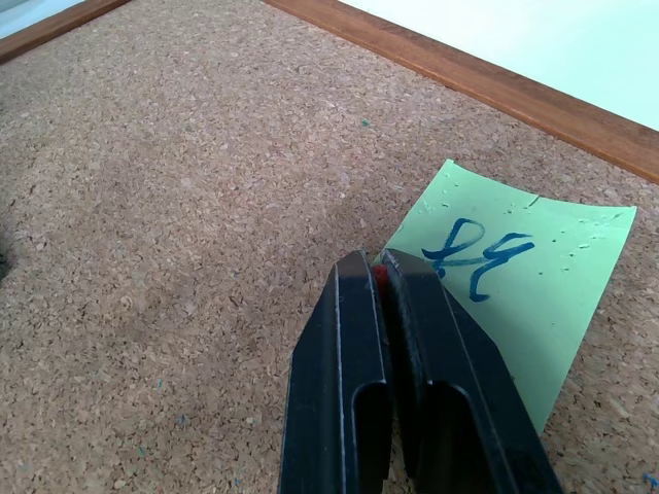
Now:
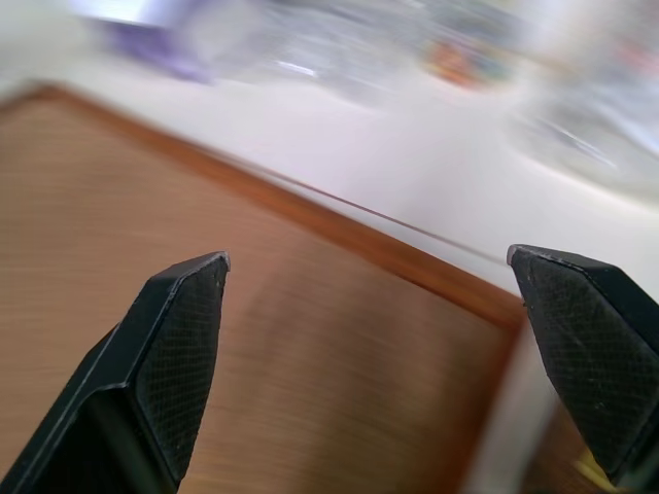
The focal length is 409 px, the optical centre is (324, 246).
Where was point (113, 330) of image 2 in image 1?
on the gripper
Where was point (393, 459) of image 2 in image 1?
out of view
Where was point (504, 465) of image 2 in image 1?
out of view
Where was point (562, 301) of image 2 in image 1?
on the gripper
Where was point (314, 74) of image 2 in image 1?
out of view
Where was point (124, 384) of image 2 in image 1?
on the gripper
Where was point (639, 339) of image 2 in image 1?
on the gripper
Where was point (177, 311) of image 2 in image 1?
on the gripper
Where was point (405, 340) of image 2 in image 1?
out of view
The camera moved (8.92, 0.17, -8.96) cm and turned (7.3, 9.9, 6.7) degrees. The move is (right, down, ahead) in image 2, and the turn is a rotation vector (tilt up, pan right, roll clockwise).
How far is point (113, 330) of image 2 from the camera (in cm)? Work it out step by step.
Same point in image 1: it moves with the camera, so can't triangulate
Estimated depth ≈ 6.5 cm
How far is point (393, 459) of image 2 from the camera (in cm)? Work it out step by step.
Same point in image 1: out of view, so can't triangulate
Estimated depth ≈ 14.0 cm
